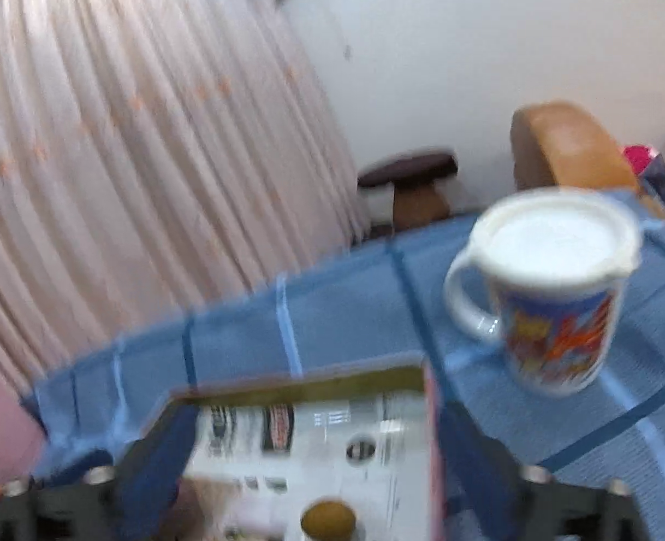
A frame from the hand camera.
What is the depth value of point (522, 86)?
~1669 mm.

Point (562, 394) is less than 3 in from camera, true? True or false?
False.

